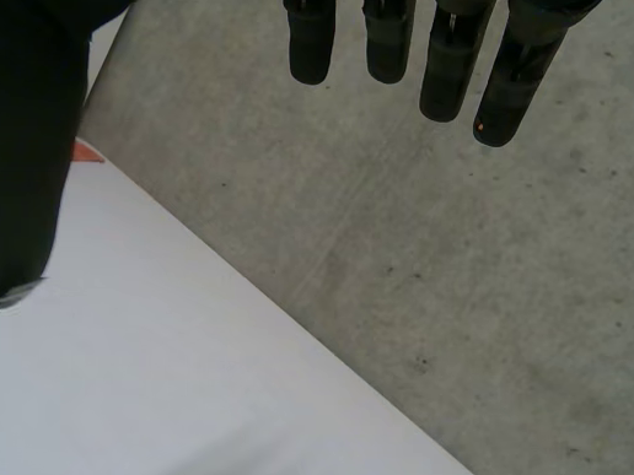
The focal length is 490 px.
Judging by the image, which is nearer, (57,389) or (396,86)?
(57,389)

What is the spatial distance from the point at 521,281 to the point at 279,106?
438mm

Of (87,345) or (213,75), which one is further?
(213,75)

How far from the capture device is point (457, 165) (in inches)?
26.00

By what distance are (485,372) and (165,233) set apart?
50.3cm

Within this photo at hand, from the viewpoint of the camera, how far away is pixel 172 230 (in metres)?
0.779

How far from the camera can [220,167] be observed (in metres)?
0.811

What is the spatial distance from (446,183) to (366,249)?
5.64 inches

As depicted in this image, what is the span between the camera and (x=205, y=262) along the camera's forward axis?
2.443 ft

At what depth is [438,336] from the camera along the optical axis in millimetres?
663

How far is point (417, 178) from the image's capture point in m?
0.681

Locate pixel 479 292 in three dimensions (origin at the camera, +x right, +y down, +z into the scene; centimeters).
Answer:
(21.3, 7.3, 64.4)

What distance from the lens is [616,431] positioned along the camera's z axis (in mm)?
579

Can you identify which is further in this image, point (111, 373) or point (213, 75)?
point (213, 75)

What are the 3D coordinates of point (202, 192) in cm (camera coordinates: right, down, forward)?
(-19.7, -7.8, 82.5)

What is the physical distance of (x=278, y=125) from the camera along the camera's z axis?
769mm

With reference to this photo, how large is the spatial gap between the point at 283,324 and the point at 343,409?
0.165 meters

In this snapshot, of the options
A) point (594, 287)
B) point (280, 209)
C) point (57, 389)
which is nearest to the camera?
point (57, 389)

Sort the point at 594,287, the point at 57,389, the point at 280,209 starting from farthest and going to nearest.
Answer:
the point at 280,209
the point at 594,287
the point at 57,389

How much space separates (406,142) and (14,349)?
53.4 cm

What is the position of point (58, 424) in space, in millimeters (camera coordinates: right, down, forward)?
(-181, 131, 323)

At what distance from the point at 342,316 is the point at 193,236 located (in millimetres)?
290

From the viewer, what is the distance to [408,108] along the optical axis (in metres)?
0.689
